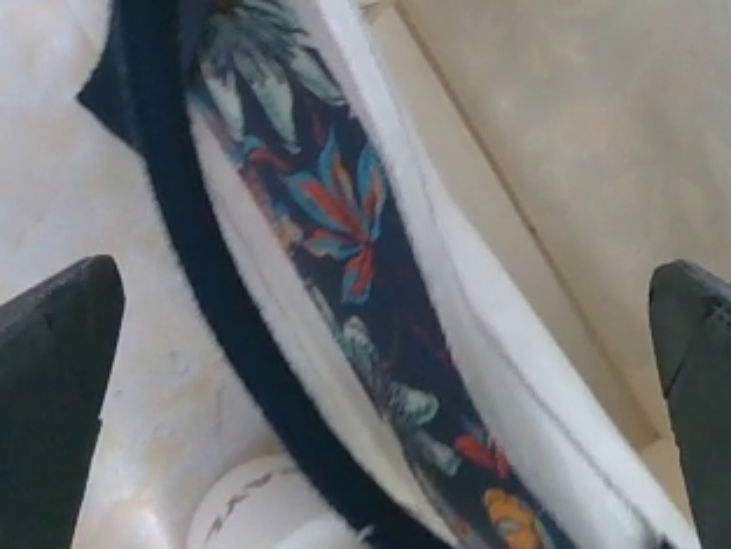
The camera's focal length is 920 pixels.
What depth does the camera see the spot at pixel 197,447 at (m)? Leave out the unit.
0.366
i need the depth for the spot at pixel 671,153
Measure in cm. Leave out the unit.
32.3
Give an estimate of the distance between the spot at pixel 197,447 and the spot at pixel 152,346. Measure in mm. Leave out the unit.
43
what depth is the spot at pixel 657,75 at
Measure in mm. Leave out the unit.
314
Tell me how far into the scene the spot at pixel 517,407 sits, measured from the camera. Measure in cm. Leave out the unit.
16.0
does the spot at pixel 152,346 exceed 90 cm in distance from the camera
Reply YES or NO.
NO
